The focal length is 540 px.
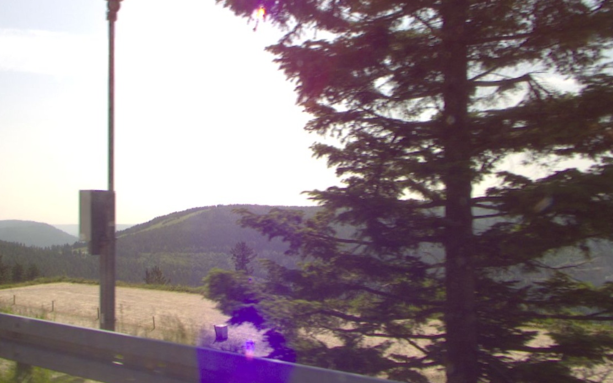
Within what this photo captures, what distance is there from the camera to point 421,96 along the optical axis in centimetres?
753

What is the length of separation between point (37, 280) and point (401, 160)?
80096mm

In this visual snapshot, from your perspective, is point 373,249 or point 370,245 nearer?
point 373,249

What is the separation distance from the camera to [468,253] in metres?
6.84

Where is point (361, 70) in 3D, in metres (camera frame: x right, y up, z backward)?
(0.57, 1.25, -5.95)

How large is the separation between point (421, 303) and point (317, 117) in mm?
3658

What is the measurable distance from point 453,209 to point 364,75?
1927 mm

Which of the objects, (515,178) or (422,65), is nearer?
(422,65)

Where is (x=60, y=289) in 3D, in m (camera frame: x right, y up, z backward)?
(-32.40, -12.41, -67.89)

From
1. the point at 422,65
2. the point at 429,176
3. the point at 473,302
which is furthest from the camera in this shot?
the point at 473,302

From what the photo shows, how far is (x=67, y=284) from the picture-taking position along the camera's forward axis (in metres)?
73.5

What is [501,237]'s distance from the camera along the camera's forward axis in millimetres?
6822

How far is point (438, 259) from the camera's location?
6930 millimetres

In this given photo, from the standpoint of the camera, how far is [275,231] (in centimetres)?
784

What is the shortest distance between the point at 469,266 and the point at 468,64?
2.37 m

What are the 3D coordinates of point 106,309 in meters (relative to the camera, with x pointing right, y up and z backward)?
(-20.28, -11.54, -52.82)

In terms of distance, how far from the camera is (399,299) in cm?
817

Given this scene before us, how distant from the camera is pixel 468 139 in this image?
269 inches

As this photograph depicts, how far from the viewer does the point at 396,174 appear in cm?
877

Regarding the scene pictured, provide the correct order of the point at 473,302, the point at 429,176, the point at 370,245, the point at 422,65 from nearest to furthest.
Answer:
the point at 429,176 < the point at 422,65 < the point at 473,302 < the point at 370,245

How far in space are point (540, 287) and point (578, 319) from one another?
78.4 inches

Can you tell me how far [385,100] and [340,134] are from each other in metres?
1.14

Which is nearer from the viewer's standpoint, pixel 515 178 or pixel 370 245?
pixel 370 245
